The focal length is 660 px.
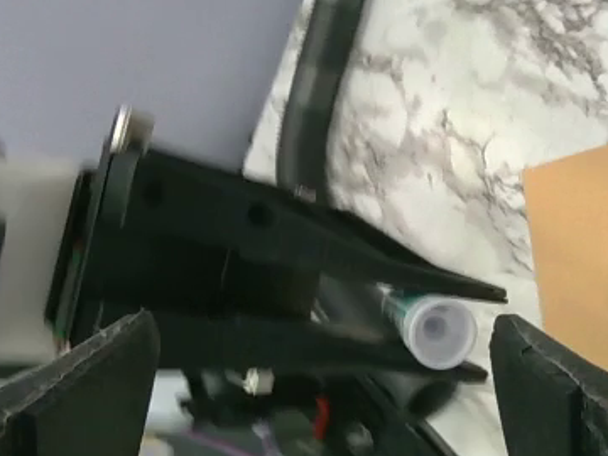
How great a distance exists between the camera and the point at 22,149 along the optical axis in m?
0.697

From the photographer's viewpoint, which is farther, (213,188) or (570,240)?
(570,240)

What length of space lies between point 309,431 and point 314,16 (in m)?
0.395

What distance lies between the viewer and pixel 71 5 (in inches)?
25.47

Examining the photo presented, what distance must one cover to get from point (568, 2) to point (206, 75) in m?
0.417

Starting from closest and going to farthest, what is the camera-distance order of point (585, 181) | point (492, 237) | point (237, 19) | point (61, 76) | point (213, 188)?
point (213, 188)
point (585, 181)
point (492, 237)
point (61, 76)
point (237, 19)

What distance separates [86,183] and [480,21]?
15.83 inches

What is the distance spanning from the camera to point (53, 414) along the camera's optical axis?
98 millimetres

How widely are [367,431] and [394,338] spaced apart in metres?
0.390

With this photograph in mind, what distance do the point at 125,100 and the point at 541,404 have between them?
67.8 centimetres

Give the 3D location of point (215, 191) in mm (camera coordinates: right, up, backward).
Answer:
(-25, 10, -195)

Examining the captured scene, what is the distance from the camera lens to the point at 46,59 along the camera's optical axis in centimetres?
66.3

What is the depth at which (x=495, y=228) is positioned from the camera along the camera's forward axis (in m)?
0.489

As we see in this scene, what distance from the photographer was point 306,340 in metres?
0.203

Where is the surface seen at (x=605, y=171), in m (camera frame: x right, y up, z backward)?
(0.197, 0.037, -0.421)

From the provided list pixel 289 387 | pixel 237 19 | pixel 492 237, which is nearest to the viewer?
pixel 492 237

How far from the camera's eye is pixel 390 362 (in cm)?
20.4

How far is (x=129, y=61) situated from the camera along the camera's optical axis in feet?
2.300

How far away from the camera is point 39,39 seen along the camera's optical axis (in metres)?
0.650

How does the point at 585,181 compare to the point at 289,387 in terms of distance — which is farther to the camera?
the point at 289,387

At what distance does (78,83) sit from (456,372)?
0.588 meters

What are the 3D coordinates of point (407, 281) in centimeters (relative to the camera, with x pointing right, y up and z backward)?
(3.2, -1.6, -20.2)

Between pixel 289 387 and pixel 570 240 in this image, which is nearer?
pixel 570 240
